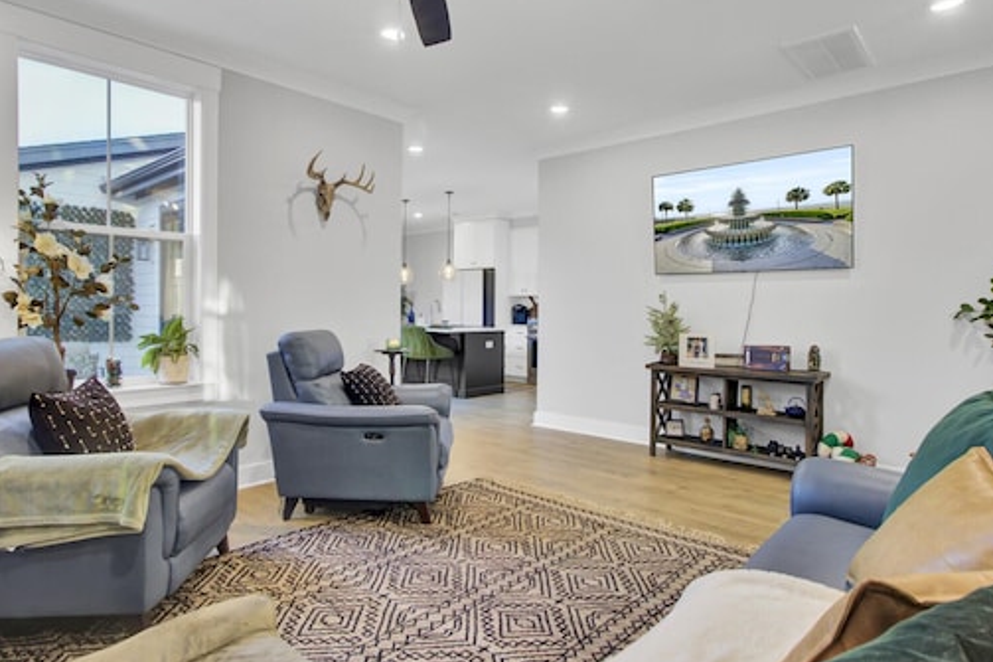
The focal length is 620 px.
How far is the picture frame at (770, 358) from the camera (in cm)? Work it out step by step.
Opposite edges: (743, 357), (791, 359)
Real span ≈ 32.1 cm
Apparent span = sqrt((791 - 743)^2 + (359 - 357)^2) = 48 px
Depth = focal length * real span / apparent span = 620 * 32.1 / 48 = 414.6 cm
